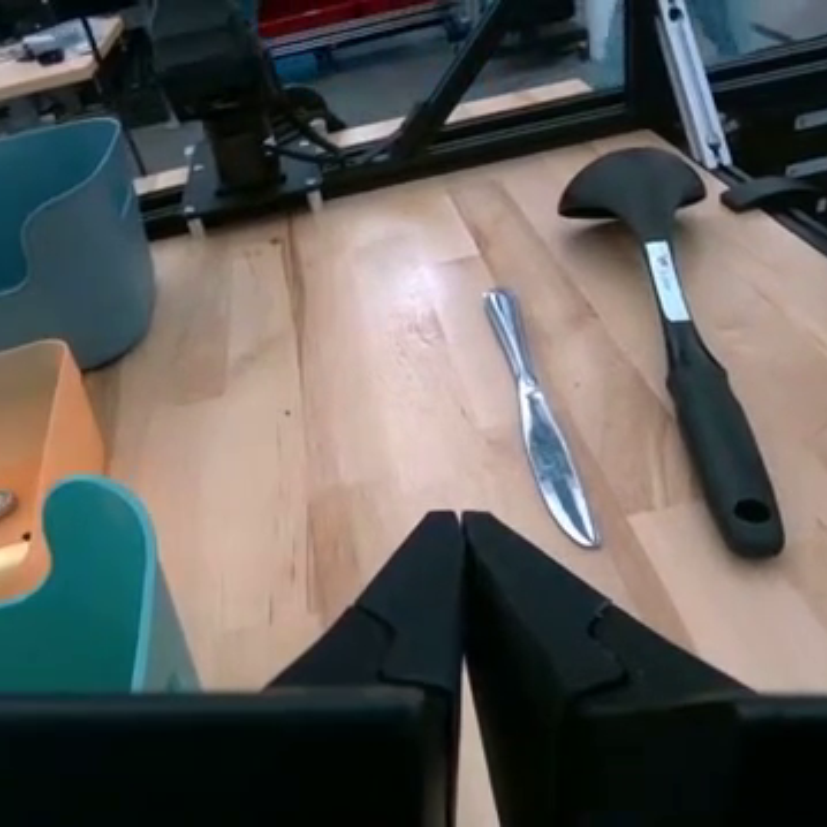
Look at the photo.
To bring the tool in line with the knife located at [554, 468], nudge it right.
For the fingertips to be even with the knife located at [554, 468], the arm must advance 23.7 centimeters.
